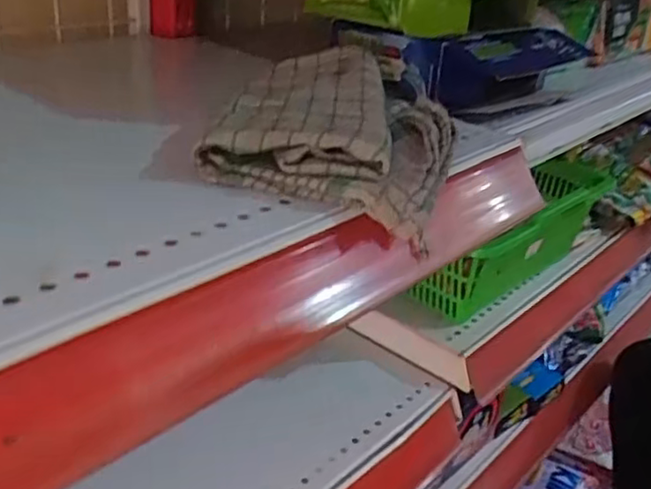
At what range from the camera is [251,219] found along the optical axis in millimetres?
286

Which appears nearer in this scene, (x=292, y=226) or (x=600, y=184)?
(x=292, y=226)

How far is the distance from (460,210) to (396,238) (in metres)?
0.045

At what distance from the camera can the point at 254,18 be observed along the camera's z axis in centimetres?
75.5

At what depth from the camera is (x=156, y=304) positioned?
233 millimetres

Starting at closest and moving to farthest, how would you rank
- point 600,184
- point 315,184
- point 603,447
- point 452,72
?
point 315,184 < point 452,72 < point 600,184 < point 603,447

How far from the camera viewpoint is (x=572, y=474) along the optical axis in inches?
43.39

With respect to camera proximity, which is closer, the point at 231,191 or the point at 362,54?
the point at 231,191

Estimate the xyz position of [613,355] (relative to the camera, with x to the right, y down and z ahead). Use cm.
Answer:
(37.0, 14.2, 86.1)

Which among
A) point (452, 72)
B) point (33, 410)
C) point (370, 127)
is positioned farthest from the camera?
point (452, 72)

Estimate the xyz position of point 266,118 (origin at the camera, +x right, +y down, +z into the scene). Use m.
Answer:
(-0.029, -0.062, 0.332)

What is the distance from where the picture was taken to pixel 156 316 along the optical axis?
0.233m

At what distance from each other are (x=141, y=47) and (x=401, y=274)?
389 millimetres

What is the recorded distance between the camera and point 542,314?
1.913 feet

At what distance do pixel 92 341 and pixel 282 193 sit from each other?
118 mm

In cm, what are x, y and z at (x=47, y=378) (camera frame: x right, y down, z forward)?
(-8.5, 4.1, 20.6)

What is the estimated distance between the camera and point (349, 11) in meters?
0.469

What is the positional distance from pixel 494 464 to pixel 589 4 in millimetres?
441

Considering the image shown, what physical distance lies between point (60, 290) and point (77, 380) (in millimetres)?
33

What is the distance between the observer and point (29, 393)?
0.662 ft

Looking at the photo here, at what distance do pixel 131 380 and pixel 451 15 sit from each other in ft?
1.092

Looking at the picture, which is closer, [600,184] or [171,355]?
[171,355]

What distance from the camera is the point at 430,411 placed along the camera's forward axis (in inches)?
19.44
